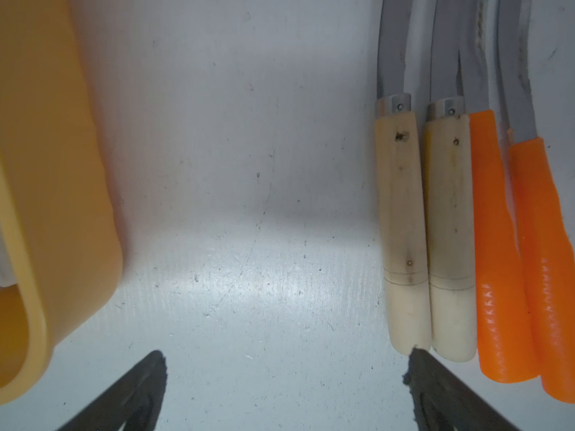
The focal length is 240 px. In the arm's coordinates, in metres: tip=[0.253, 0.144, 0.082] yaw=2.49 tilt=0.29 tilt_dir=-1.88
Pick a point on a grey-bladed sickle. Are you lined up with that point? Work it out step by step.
Grey-bladed sickle: pixel (393, 69)
Spot straight below the gripper: (279, 285)
Gap right in the image ≈ 0.054 m
Gap up in the image ≈ 0.114 m
Image right, in the arm's axes = (cos(yaw), sin(yaw)) = (cos(2.49), sin(2.49)) = (-0.795, 0.606)
Image up, in the arm's axes = (-sin(yaw), cos(yaw)) = (-0.606, -0.795)
Move = gap right · image right + gap up · image up = 0.054 · (-0.795, 0.606) + 0.114 · (-0.606, -0.795) = (-0.112, -0.058) m
New position = tip + move = (0.253, 0.144) + (-0.112, -0.058) = (0.141, 0.086) m
Distance to move = √((-0.112)² + (-0.058)²) = 0.126 m
Lined up (within 0.02 m)? 0.126 ≥ 0.02, so no
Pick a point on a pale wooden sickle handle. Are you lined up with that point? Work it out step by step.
Pale wooden sickle handle: pixel (398, 165)
Spot straight below the gripper: (279, 285)
Gap right in the image ≈ 0.057 m
Gap up in the image ≈ 0.071 m
Image right, in the arm's axes = (cos(yaw), sin(yaw)) = (cos(2.49), sin(2.49)) = (-0.795, 0.606)
Image up, in the arm's axes = (-sin(yaw), cos(yaw)) = (-0.606, -0.795)
Move = gap right · image right + gap up · image up = 0.057 · (-0.795, 0.606) + 0.071 · (-0.606, -0.795) = (-0.088, -0.022) m
New position = tip + move = (0.253, 0.144) + (-0.088, -0.022) = (0.165, 0.122) m
Distance to move = √((-0.088)² + (-0.022)²) = 0.091 m
Lined up (within 0.02 m)? 0.091 ≥ 0.02, so no
